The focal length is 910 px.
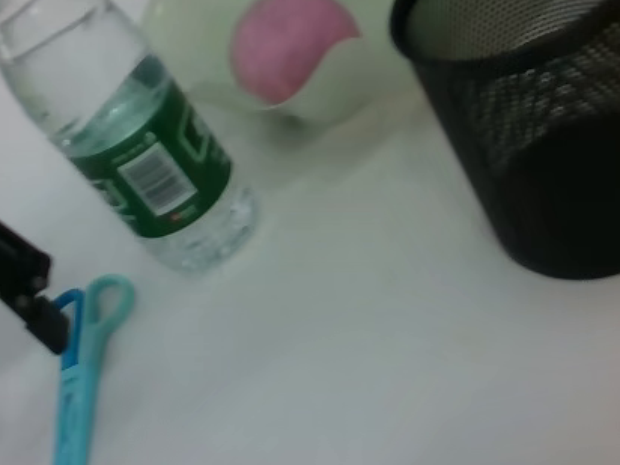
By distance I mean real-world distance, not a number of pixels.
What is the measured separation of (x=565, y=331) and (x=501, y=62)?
4.07 inches

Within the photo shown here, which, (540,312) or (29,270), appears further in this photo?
(29,270)

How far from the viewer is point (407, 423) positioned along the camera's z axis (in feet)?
1.040

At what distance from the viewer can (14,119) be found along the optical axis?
25.65 inches

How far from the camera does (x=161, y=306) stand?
427 mm

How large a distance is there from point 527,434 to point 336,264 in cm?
12.4

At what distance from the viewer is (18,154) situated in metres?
0.611

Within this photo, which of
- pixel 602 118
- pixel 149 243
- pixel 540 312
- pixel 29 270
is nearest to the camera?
pixel 602 118

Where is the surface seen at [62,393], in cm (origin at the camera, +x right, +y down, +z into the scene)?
(-11.1, 7.2, 40.5)

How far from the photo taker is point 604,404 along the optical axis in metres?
0.288

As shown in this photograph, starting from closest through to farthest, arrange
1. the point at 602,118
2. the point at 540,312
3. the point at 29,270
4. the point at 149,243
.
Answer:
the point at 602,118 < the point at 540,312 < the point at 29,270 < the point at 149,243

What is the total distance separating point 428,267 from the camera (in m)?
0.364

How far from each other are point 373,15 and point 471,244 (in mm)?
198

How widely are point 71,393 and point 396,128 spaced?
193mm

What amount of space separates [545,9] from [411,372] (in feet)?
0.451

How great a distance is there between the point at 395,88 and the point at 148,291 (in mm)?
156

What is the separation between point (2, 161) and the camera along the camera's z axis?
61.4 centimetres

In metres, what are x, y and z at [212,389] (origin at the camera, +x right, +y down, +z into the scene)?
(-0.040, 0.065, 0.373)

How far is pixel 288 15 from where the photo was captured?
1.441 feet

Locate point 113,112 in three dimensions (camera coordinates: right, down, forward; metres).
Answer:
(-0.080, -0.049, 0.371)

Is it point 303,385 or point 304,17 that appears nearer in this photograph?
point 303,385

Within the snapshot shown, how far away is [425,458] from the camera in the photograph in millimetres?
304

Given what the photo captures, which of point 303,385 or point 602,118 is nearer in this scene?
point 602,118
